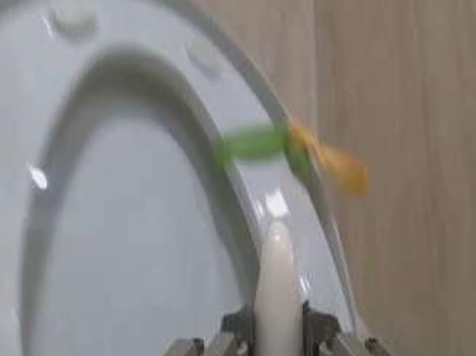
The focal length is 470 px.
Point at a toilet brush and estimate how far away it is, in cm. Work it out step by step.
Pixel: (277, 298)
Edges: (255, 300), (303, 302)
Size in the image = √((303 − 255)² + (302 − 300)²) = 48 px
Real size ≈ 2.0 cm
Depth = focal length × real size / size in the image = 470 × 2.0 / 48 = 19.6 cm
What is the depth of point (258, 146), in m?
0.463
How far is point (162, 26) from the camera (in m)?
0.487
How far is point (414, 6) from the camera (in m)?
0.816
